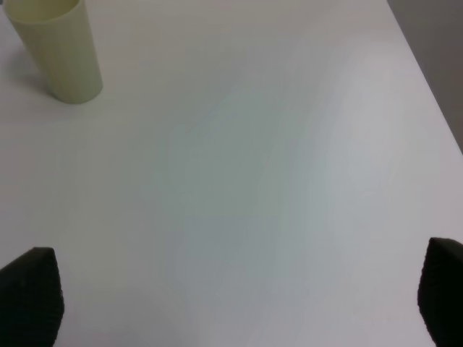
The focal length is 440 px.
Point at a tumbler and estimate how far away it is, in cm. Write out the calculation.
Location: (58, 51)
Opposite edges: (30, 54), (92, 40)
Apparent span = √((92 - 30)² + (54 - 40)²) = 64 px
Physical span ≈ 5.1 cm
Depth = focal length × physical span / apparent span = 440 × 5.1 / 64 = 35.1 cm
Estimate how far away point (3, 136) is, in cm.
39.6
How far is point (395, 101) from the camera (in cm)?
45.9
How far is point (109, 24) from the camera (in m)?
0.506
